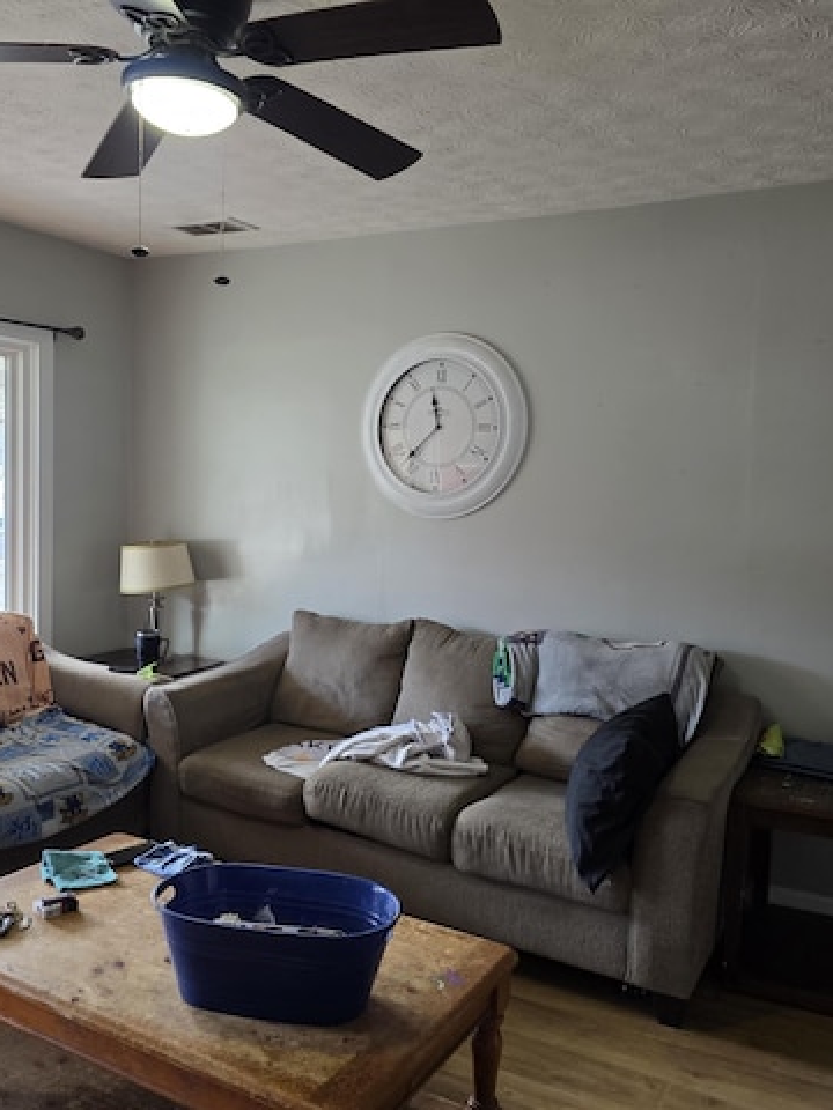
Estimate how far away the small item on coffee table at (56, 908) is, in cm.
215.4
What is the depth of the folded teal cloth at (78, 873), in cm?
235.9
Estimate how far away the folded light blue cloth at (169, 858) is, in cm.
243.9
